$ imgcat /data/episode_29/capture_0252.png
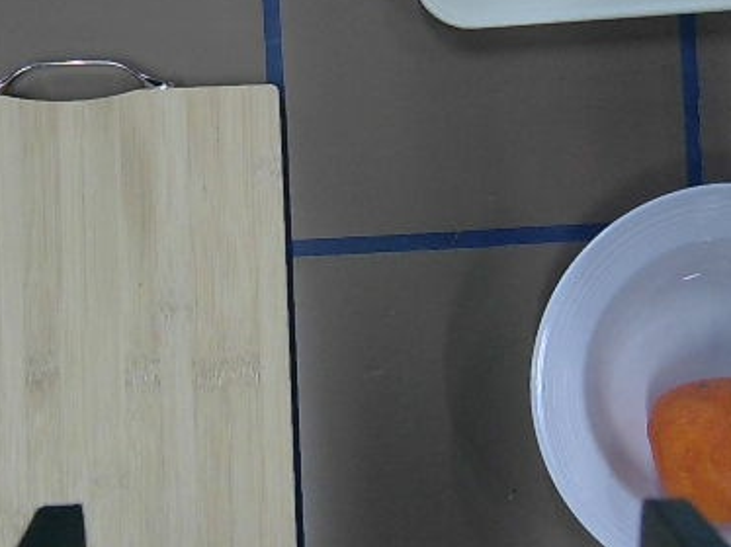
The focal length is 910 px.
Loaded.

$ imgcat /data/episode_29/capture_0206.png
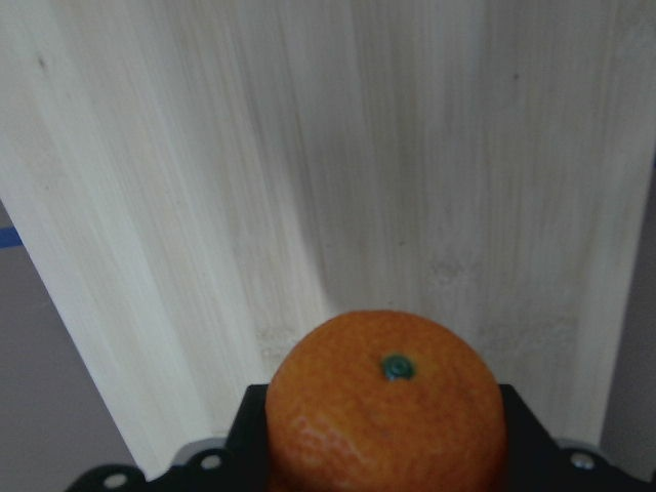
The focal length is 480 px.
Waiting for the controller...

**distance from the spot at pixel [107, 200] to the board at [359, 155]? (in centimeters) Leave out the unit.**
10.4

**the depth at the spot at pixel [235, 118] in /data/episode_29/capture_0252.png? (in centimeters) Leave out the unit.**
52.6

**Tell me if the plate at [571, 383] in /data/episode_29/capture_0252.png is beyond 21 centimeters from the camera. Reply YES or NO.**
YES.

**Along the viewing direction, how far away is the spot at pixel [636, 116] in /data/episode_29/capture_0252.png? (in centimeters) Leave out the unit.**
54.8

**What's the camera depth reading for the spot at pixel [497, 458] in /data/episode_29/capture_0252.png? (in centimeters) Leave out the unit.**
55.2

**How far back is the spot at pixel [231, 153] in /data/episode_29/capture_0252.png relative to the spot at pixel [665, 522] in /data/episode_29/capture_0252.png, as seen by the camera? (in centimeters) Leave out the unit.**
38.1

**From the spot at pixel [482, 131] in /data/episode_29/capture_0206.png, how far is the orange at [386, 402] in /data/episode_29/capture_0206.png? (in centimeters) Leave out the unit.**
9.2

